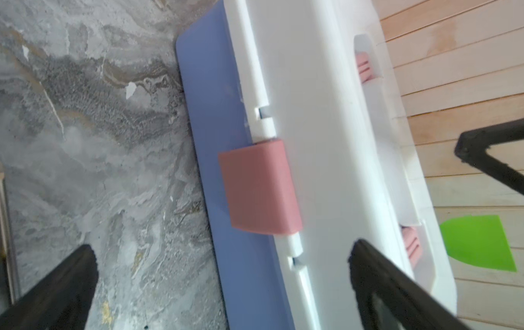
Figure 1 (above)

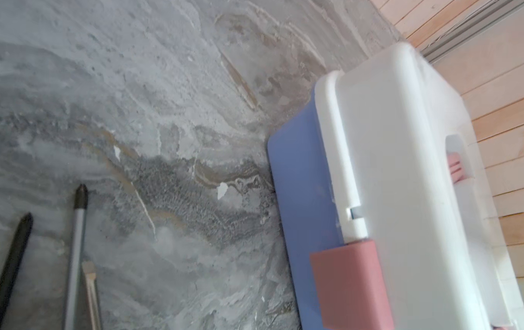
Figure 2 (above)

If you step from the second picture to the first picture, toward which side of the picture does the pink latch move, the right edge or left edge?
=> Left edge
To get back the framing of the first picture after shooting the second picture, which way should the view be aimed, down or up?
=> Down
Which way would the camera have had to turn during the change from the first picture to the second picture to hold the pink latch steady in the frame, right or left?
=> Right
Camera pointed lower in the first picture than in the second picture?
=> Yes
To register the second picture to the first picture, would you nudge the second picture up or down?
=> Up
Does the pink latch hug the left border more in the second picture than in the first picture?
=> No
